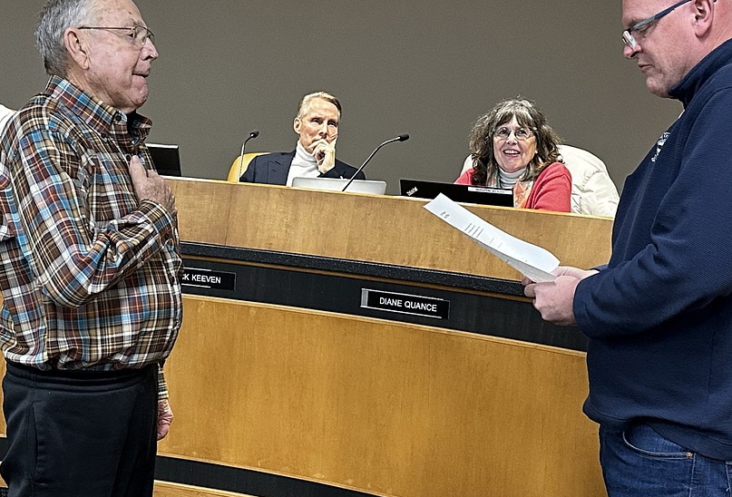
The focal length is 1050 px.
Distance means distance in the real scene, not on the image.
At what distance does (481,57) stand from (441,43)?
257 mm

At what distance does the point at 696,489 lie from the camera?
1532 mm

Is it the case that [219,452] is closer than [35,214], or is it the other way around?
[35,214]

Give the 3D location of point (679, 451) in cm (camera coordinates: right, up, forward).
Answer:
(46, -29, 154)

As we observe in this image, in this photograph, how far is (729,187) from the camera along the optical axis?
56.2 inches

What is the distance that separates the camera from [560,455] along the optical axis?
240 centimetres

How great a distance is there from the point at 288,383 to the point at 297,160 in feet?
6.58

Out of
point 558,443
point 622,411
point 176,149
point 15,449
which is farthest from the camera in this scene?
point 176,149

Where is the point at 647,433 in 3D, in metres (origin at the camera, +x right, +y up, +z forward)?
(0.42, -0.28, 1.58)

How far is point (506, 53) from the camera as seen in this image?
21.1 ft

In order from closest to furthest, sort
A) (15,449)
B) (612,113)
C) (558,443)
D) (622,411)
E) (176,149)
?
1. (622,411)
2. (15,449)
3. (558,443)
4. (176,149)
5. (612,113)

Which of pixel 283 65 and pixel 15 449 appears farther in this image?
pixel 283 65

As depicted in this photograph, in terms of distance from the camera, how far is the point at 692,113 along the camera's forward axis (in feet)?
5.00

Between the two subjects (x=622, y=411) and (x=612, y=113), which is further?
(x=612, y=113)

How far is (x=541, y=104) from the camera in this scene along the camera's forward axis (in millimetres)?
6396

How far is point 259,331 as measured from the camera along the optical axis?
271 cm

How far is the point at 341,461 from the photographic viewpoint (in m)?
2.68

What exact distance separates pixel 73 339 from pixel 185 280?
96cm

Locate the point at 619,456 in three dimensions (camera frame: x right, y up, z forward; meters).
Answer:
(0.39, -0.32, 1.63)

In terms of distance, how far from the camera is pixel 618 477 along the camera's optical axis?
5.36ft

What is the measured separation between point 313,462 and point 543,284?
3.94 ft

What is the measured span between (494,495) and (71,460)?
1.07 meters

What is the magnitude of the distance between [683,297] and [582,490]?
104 cm
